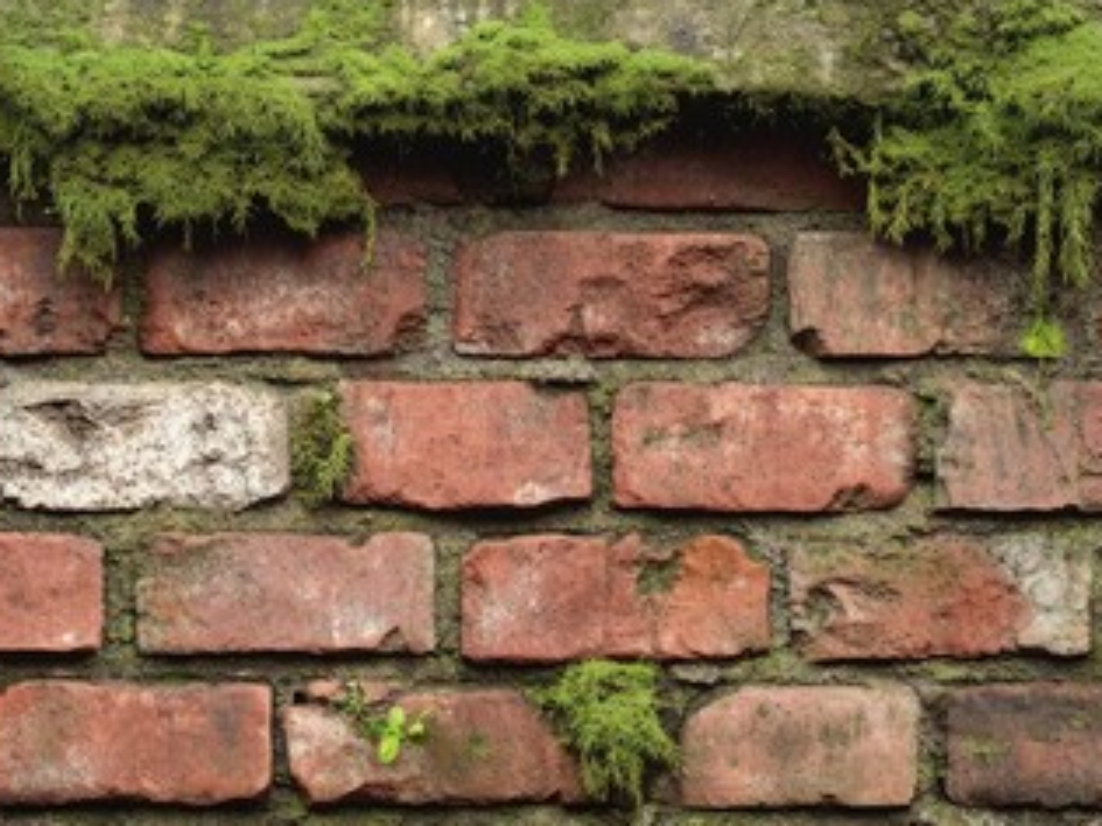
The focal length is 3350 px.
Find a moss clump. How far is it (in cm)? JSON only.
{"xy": [610, 726], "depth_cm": 226.3}
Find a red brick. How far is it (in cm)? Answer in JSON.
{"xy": [610, 295], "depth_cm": 228.7}
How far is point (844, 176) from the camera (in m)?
2.297
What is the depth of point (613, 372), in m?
2.288
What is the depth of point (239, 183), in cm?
224.6
